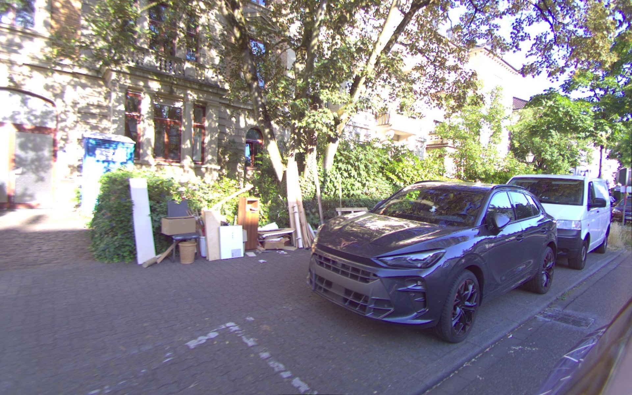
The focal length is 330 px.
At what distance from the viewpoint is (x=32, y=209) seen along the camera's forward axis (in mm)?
10355

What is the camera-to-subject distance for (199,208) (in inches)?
259

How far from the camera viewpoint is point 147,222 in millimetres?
5719

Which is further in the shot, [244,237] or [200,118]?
[200,118]

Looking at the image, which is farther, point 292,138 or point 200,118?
point 200,118

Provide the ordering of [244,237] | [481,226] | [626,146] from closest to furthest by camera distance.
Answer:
[481,226] → [244,237] → [626,146]

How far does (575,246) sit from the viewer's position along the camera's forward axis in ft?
20.8

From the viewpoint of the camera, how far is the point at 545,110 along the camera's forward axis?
9987mm

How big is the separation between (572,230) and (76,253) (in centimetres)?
920

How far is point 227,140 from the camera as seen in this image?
1464 centimetres

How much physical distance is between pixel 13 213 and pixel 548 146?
122ft

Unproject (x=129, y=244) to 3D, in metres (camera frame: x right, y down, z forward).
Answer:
(-3.09, 0.83, 5.55)

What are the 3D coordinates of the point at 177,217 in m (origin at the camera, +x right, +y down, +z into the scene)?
(-2.31, 0.39, 5.61)

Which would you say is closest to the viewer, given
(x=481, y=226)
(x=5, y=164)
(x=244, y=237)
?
(x=481, y=226)

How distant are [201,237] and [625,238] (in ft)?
40.4

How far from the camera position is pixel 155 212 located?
594 centimetres

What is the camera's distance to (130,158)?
30.7 feet

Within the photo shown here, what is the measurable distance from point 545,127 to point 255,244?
952 cm

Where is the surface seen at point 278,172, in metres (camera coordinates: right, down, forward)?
(-0.80, -0.49, 7.79)

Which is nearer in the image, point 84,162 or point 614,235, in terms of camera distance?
point 84,162

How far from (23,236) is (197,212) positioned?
388 cm

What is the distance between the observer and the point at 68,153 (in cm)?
1096

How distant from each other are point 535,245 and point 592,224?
11.8 ft
